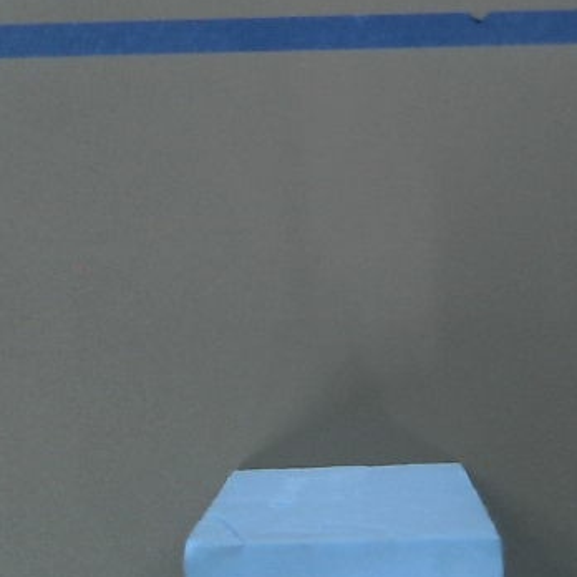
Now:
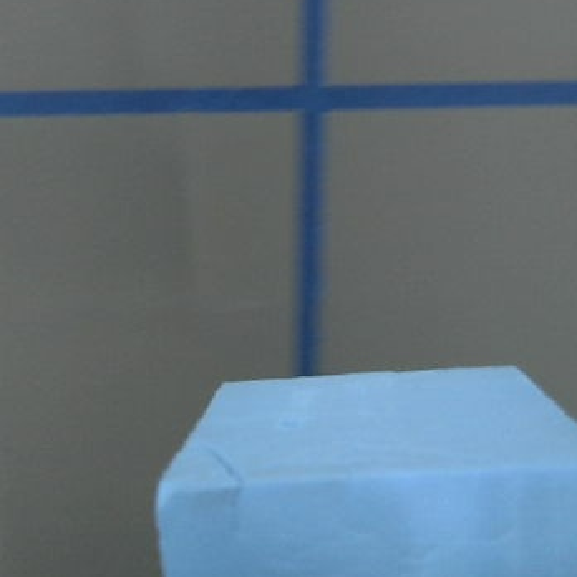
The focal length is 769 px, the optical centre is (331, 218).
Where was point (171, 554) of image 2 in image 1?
moved
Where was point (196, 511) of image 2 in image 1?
moved
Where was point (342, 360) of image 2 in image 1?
out of view
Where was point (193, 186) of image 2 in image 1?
out of view
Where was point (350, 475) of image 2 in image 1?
moved
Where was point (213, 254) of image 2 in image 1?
out of view
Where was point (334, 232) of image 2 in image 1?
out of view
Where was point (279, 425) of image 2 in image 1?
moved
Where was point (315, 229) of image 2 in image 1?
out of view
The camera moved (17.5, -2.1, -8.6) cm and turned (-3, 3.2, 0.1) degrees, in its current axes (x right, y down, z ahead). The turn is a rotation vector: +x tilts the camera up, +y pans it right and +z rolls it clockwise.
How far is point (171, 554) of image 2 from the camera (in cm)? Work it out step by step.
In image 1: it moved, so can't triangulate
Depth by eye ≈ 10.9 cm
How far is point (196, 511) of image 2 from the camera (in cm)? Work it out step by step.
In image 1: it moved, so can't triangulate
Depth by eye ≈ 10.9 cm
